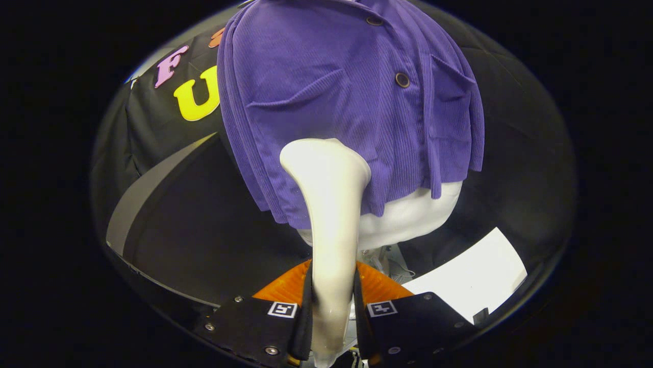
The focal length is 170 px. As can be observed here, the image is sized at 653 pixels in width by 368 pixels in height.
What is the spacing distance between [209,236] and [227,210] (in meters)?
0.07

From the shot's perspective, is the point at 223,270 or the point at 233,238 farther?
the point at 233,238

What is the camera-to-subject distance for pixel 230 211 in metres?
0.27

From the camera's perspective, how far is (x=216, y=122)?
1.913 ft

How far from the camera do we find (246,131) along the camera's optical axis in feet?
0.56

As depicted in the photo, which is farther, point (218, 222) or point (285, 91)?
point (218, 222)

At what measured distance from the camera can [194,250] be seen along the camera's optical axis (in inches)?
6.02

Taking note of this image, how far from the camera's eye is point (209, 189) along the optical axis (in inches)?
8.62

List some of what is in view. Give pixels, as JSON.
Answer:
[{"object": "white plastic garment steamer", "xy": [328, 205]}, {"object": "white mannequin torso", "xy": [408, 217]}]

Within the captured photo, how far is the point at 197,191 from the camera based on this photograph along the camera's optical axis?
0.19m

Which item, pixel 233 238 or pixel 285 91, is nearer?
pixel 285 91

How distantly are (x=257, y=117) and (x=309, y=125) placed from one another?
6.3 cm

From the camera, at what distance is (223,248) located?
0.704 feet

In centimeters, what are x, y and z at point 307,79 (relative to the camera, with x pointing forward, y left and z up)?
(14.5, 2.6, 14.0)

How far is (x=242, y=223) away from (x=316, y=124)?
0.25 metres

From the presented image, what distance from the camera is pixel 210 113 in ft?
1.80

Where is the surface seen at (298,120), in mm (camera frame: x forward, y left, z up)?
(169, 36, 89)

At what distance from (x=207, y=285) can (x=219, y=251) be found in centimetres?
7.2
